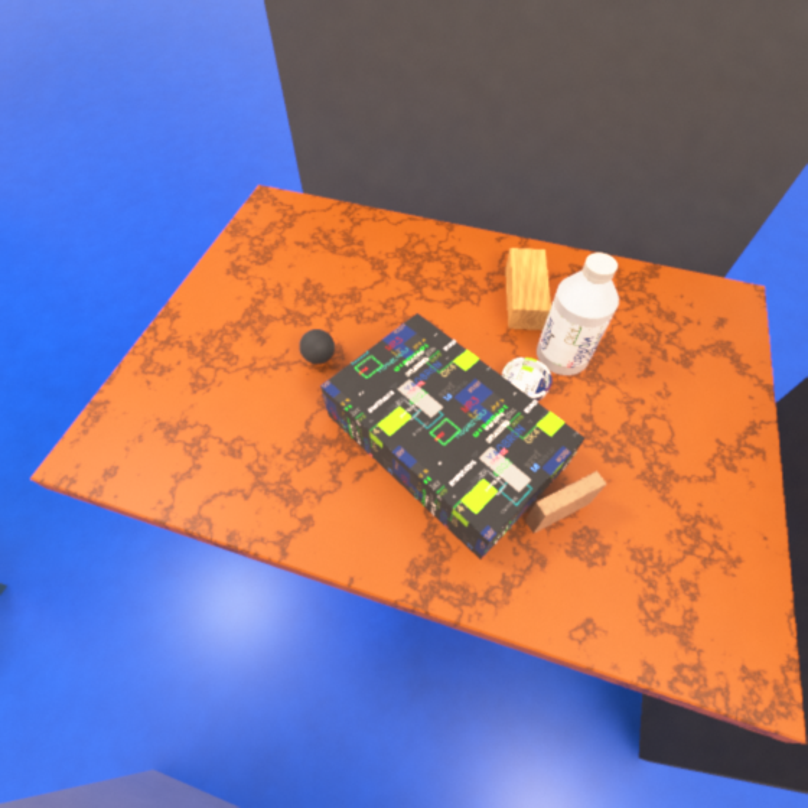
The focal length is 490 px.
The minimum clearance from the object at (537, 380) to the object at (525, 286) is 6 cm.
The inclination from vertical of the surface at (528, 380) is 90 degrees.
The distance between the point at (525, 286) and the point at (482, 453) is 26 cm.
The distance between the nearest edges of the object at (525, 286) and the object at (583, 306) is 1 cm.
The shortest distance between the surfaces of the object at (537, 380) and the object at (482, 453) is 2 cm.
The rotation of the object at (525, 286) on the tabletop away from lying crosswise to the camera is 86 degrees.
